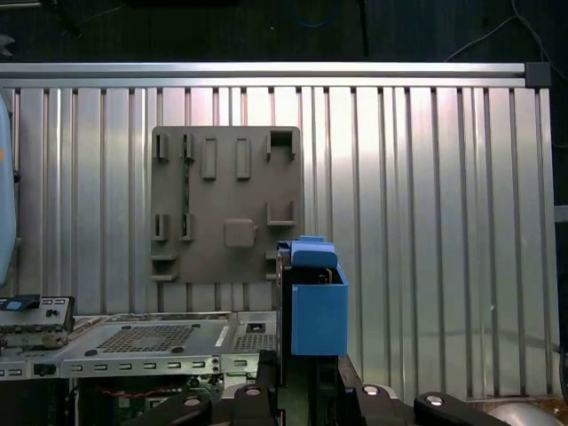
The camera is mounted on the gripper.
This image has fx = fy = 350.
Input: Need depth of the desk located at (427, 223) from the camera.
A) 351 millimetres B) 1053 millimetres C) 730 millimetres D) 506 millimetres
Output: D) 506 millimetres
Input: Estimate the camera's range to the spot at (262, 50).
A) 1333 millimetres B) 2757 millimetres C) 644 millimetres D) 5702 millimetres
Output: A) 1333 millimetres
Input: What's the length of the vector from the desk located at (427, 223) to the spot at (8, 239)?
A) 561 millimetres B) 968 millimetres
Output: A) 561 millimetres
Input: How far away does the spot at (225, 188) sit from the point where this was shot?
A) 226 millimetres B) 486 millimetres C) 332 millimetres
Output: B) 486 millimetres
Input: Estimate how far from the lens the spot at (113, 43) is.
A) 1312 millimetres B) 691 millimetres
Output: A) 1312 millimetres
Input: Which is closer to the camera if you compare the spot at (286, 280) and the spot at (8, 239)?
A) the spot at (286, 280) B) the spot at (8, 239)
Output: A) the spot at (286, 280)
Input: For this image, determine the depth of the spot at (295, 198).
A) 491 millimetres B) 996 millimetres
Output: A) 491 millimetres
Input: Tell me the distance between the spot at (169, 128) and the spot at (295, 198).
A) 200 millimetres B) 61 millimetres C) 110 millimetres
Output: A) 200 millimetres
